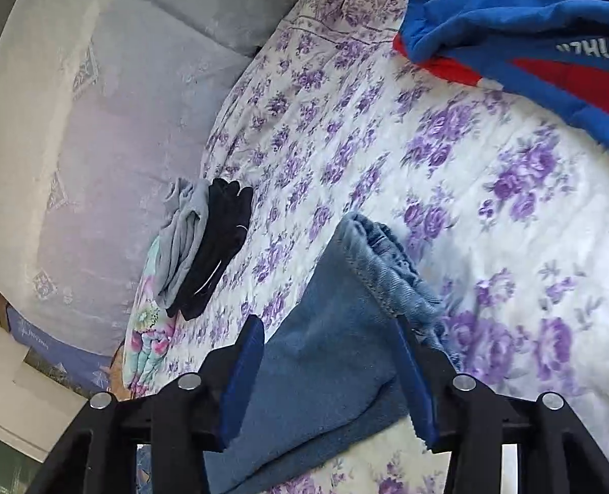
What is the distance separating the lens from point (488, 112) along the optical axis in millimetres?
170

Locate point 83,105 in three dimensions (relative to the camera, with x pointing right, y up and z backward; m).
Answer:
(-0.695, 0.430, -0.719)

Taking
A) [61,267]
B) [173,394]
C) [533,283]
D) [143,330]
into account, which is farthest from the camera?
[61,267]

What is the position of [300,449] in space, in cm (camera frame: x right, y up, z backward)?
(-0.5, -13.2, -17.4)

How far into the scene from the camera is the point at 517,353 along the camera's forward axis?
3.90 inches

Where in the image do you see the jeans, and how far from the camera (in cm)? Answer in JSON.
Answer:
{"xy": [351, 329], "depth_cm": 16.2}

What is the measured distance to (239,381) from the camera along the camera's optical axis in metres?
0.085

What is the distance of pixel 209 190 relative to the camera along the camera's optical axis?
2.039 feet

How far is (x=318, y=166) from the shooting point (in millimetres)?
406

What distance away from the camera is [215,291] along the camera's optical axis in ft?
1.882

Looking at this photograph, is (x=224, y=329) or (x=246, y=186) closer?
(x=224, y=329)

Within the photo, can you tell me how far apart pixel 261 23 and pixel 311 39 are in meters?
0.201

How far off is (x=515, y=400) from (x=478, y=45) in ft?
0.764

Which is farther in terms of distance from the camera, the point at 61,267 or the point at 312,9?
the point at 61,267

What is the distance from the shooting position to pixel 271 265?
400 mm

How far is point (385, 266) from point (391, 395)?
0.067m

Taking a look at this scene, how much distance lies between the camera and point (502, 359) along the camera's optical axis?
0.104 meters

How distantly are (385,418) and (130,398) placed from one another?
1080 millimetres
